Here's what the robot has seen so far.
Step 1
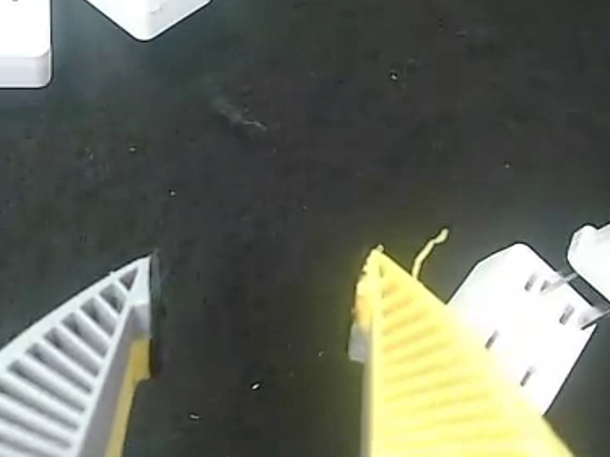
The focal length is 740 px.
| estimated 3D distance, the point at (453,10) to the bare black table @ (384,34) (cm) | 3.0 |
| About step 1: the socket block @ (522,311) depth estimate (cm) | 19.5 |
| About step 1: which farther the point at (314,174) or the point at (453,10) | point at (453,10) |
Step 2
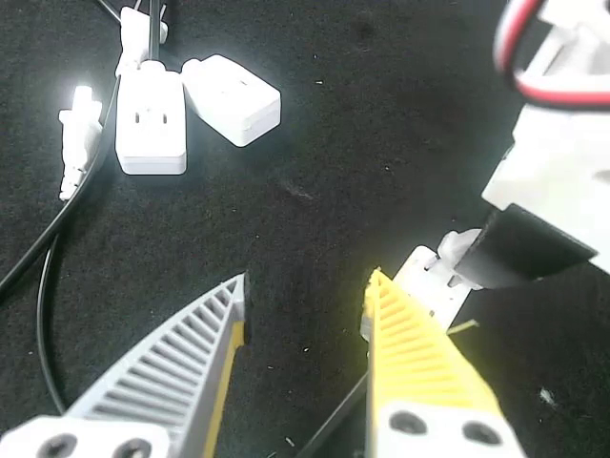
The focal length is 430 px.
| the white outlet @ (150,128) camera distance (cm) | 20.6 |
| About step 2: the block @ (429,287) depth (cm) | 19.1 |
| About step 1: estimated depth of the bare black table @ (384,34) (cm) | 25.1 |
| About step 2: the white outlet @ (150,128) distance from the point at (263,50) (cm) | 10.7 |
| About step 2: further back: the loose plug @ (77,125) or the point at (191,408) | loose plug @ (77,125) |
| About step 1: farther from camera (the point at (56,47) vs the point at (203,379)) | point at (56,47) |
